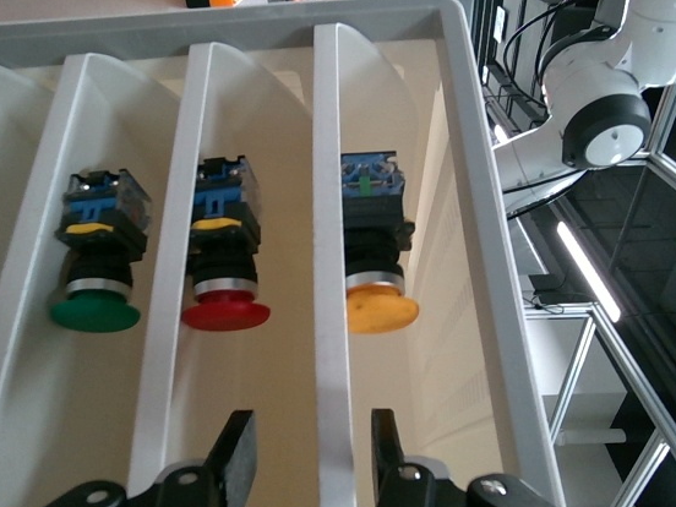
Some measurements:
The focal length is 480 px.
Distance (the uppermost white tray drawer @ (488, 202), the small round orange-capped button @ (377, 289)): 5.7 cm
which nearer the point at (331, 37) vs the small round orange-capped button @ (377, 289): The small round orange-capped button @ (377, 289)
depth order the point at (300, 114) vs the uppermost white tray drawer @ (488, 202) - farther: The point at (300, 114)
distance camera to the point at (112, 48): 25.1 cm
the point at (37, 125)/the point at (34, 304) closer to camera: The point at (34, 304)
which farther the point at (480, 265) vs the point at (222, 185): The point at (222, 185)
point-to-point distance the point at (34, 304)–the point at (480, 265): 18.8 cm
